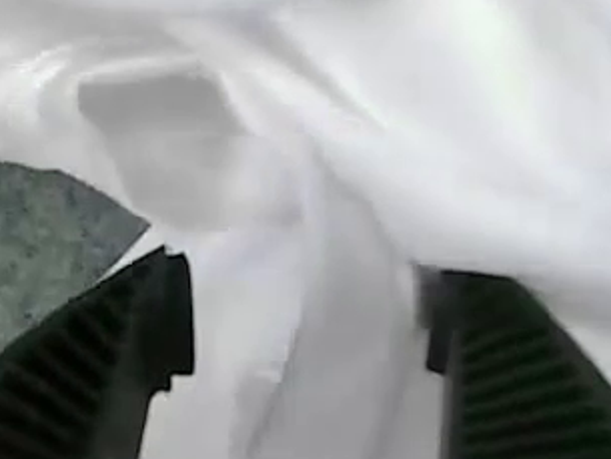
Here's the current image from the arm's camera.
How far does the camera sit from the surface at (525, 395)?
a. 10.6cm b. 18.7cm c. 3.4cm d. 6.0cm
a. 10.6cm
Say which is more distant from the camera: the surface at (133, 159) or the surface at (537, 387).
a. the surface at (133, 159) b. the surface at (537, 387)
a. the surface at (133, 159)
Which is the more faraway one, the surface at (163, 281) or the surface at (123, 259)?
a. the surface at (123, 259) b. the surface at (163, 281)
a. the surface at (123, 259)
